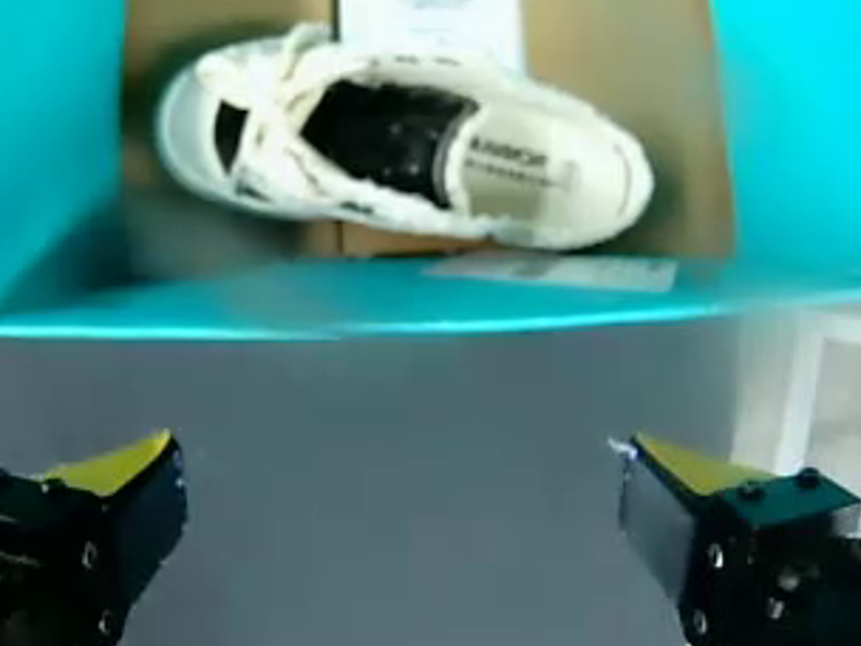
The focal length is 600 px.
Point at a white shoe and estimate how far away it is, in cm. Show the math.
Pixel: (304, 126)
Edge pixels: (394, 228), (417, 51)
Span in the image = sqrt((417 - 394)**2 + (228 - 51)**2) = 178 px
Real span ~ 7.9 cm
Depth = focal length * real span / span in the image = 600 * 7.9 / 178 = 26.6 cm
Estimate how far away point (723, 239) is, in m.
0.339
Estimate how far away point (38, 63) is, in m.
0.244
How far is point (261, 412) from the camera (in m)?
0.348
